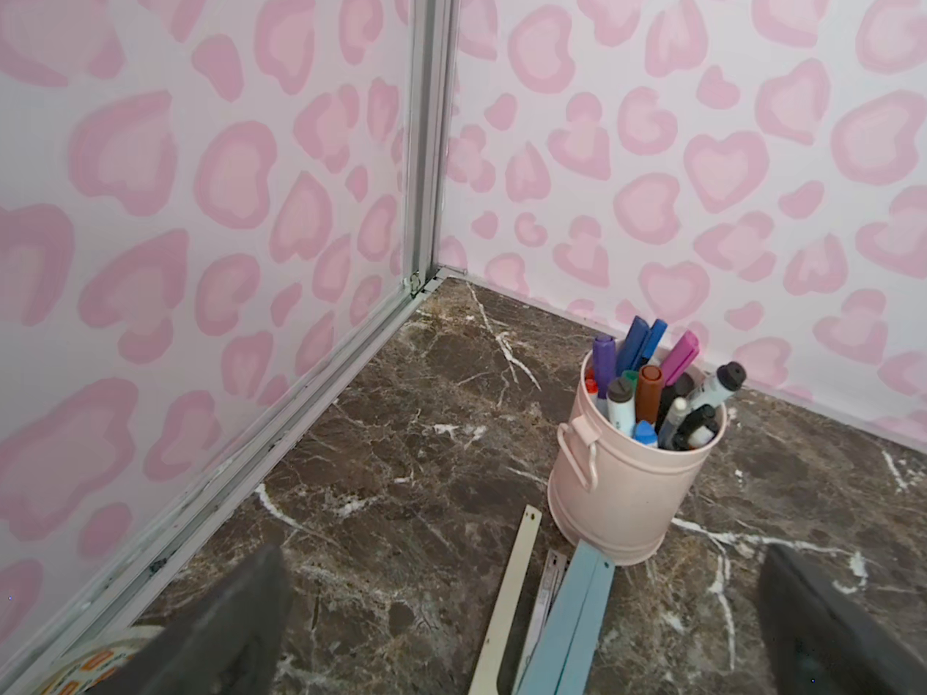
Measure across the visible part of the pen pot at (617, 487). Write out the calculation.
Real size: about 8.6 cm
Opposite edges: (554, 463), (688, 489)
Apparent size = sqrt((688 - 554)^2 + (489 - 463)^2) = 136 px
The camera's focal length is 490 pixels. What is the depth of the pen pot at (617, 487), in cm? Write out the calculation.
Distance = focal length * real size / apparent size = 490 * 8.6 / 136 = 31.0 cm
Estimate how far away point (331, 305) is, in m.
0.484
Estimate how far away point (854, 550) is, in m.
0.380
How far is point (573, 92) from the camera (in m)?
0.476
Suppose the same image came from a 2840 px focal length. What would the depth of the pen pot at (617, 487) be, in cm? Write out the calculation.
Distance = focal length * real size / apparent size = 2840 * 8.6 / 136 = 179.6 cm
